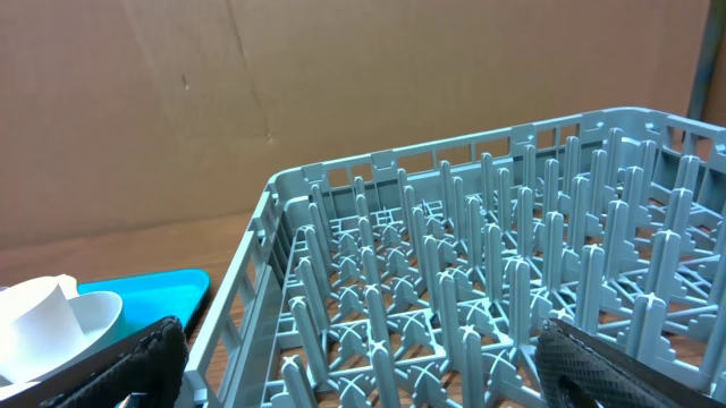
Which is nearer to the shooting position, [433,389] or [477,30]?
[433,389]

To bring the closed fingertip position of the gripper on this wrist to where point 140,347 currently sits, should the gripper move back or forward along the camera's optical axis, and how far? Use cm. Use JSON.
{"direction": "back", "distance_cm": 1.8}

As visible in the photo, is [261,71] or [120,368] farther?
[261,71]

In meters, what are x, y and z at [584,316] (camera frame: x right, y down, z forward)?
(0.164, 0.083, 0.266)

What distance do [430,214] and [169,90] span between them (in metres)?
0.441

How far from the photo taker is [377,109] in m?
0.578

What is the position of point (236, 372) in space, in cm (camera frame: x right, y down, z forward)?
(-8.0, 11.1, 23.9)

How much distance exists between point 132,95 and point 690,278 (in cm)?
73.1

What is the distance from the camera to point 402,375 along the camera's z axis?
265 mm

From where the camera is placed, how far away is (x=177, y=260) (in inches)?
21.58

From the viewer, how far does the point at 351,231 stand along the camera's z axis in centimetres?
48.5

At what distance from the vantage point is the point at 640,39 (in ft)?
1.742

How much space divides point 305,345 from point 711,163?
1.331 feet

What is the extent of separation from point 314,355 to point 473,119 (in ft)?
1.473

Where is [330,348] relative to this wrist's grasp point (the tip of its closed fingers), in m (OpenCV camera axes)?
(-0.026, 0.098, 0.239)

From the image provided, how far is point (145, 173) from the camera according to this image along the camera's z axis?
63.1 cm

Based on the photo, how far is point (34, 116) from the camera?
0.592 metres

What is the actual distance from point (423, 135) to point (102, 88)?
1.674ft

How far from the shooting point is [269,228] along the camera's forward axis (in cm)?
39.4

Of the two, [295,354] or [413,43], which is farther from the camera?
[413,43]

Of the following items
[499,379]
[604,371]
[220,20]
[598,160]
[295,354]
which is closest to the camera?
[604,371]

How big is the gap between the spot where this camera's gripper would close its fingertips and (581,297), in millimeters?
236

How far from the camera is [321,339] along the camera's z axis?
333mm

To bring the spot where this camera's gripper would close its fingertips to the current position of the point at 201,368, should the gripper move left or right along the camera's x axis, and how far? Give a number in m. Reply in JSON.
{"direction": "left", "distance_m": 0.083}

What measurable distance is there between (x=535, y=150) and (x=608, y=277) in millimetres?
195

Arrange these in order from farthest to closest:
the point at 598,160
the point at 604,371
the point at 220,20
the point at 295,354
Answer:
1. the point at 220,20
2. the point at 598,160
3. the point at 295,354
4. the point at 604,371

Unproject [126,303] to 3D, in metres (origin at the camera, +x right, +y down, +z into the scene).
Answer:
(-0.295, 0.127, 0.462)
